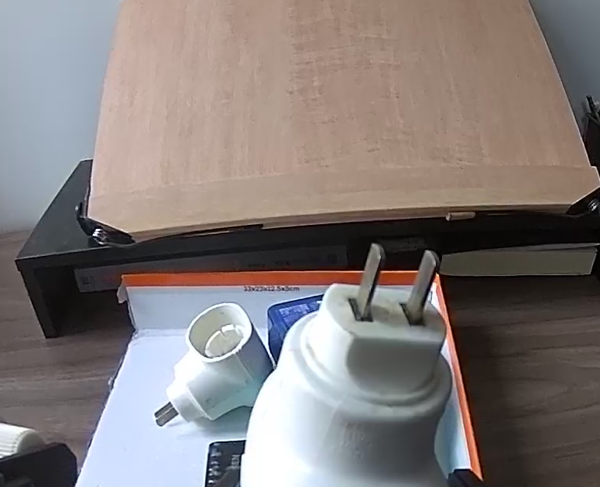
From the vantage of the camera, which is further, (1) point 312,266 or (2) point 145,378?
(1) point 312,266

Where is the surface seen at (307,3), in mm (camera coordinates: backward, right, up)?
(-501, 4, 223)

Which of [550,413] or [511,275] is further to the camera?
[511,275]

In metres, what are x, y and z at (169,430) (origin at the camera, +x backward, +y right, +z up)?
(-0.347, -0.085, -0.116)

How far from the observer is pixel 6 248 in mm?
591

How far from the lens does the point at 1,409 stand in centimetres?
37.4

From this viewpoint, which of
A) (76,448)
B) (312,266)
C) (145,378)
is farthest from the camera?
(312,266)

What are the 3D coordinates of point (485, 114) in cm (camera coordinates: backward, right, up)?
(-44.8, 14.7, 10.9)

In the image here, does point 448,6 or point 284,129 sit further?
point 448,6

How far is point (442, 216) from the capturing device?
401mm

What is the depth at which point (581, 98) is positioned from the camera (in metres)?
0.59

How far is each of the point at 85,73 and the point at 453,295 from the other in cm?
42.5

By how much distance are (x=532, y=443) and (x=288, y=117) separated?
0.967ft

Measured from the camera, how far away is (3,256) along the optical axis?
574mm

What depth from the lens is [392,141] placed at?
1.426ft

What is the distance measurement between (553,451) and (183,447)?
230mm

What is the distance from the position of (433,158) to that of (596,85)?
305mm

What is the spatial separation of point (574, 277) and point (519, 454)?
0.720ft

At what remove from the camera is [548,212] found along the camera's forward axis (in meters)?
0.40

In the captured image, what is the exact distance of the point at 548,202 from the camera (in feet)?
1.30

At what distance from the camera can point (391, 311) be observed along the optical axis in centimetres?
11.3

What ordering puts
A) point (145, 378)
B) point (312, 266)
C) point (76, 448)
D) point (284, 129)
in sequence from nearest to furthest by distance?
point (76, 448), point (145, 378), point (284, 129), point (312, 266)

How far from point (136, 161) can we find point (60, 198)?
0.11m
